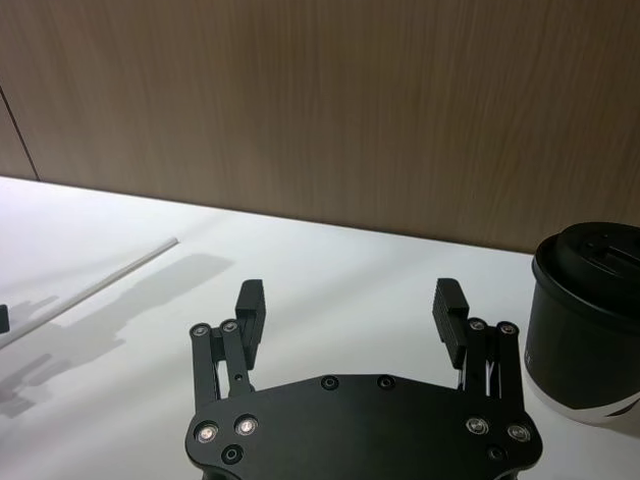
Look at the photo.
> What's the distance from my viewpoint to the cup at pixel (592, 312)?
19.8cm
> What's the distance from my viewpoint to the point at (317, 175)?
43.2cm
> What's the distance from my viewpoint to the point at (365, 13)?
34.1cm
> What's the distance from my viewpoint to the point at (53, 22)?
45.1cm
